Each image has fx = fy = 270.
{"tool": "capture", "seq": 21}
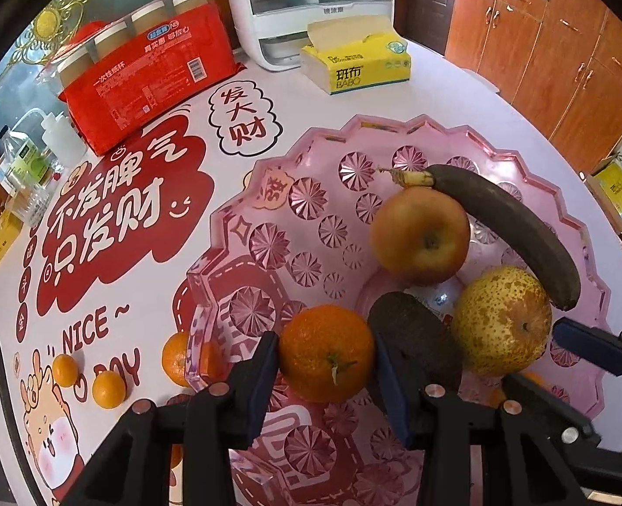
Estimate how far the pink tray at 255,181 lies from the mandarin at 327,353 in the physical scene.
111 mm
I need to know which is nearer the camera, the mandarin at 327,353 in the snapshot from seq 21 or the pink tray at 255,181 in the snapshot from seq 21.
The mandarin
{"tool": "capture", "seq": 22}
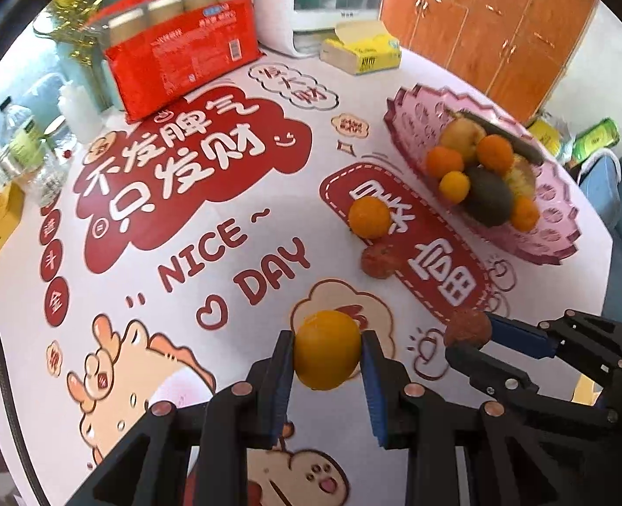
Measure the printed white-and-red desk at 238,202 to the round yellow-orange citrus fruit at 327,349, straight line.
200 mm
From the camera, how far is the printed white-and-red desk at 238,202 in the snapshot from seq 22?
262 mm
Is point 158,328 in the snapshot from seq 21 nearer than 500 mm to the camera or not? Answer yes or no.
Yes
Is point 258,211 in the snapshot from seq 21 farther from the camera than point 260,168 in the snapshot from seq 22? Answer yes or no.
No
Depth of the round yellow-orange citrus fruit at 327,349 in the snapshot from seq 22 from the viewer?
101 mm
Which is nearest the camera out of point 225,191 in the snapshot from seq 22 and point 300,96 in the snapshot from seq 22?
Point 225,191 in the snapshot from seq 22
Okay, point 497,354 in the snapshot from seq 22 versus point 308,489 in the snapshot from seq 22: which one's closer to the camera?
Point 308,489 in the snapshot from seq 22
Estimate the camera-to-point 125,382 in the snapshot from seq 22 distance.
175 mm
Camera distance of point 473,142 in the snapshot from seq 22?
253 mm
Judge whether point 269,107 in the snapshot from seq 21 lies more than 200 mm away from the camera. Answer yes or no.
Yes
